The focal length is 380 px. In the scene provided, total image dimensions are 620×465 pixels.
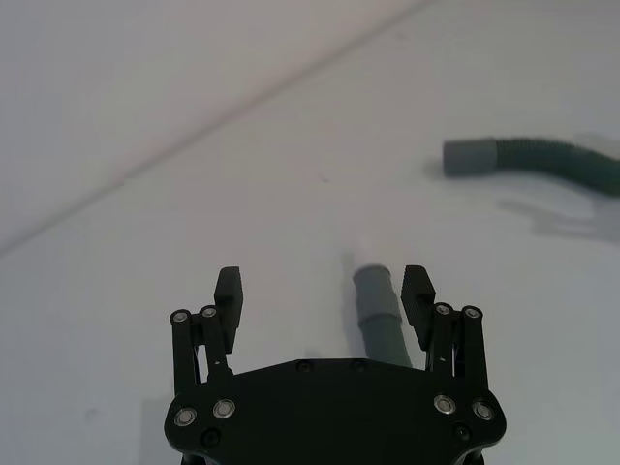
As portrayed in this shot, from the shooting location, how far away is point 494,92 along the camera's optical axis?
0.515 meters

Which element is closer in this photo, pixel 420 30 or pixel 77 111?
pixel 77 111

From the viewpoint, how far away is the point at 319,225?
37.8 cm

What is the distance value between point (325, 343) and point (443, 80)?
44.7cm

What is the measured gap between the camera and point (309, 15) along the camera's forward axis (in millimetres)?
473

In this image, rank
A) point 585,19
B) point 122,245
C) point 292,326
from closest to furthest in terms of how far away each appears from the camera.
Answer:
point 292,326 < point 122,245 < point 585,19

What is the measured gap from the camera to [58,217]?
0.401 metres

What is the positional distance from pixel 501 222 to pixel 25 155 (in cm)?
44.4

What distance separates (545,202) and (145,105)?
415mm

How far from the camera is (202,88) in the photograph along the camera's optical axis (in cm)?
42.8

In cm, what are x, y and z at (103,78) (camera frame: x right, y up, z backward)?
(-19.3, 14.5, -35.3)

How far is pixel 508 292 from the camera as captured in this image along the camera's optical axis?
30.3 centimetres

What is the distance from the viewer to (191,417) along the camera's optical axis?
0.332 ft

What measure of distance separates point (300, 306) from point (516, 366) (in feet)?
0.535

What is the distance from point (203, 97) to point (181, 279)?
217 millimetres

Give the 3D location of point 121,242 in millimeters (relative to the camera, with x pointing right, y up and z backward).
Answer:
(-192, -9, -390)

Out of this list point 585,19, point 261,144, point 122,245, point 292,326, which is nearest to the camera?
point 292,326

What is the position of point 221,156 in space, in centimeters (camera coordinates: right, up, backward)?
(-11.0, 9.7, -47.7)

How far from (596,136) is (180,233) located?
1.534ft

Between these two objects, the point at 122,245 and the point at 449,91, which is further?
the point at 449,91

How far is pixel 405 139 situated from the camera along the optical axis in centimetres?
46.6

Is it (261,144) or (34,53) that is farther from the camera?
(261,144)

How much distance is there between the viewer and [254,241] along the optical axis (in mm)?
371
